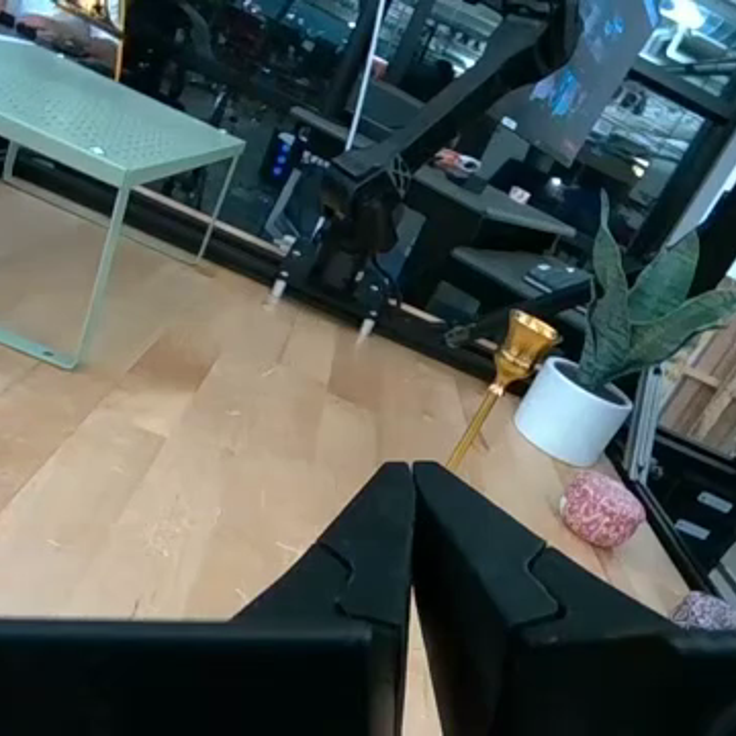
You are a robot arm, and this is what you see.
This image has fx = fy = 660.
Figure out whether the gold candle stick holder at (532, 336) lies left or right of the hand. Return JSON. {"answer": "right"}
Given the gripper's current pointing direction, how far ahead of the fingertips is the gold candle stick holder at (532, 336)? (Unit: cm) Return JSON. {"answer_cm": 33.6}
